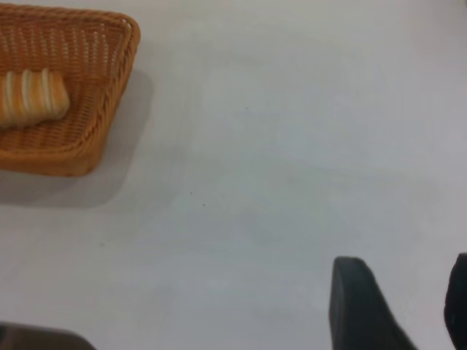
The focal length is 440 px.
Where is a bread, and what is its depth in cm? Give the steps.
Position in the image: (34, 98)
Edge pixels: (31, 72), (35, 123)
Span in pixels = sqrt((35 - 31)^2 + (123 - 72)^2) = 51 px
Physical span: about 5.6 cm
Depth = focal length * physical span / span in pixels = 440 * 5.6 / 51 = 48.3 cm
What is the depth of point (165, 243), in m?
0.447
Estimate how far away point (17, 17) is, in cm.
50.1
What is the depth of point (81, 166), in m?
0.454
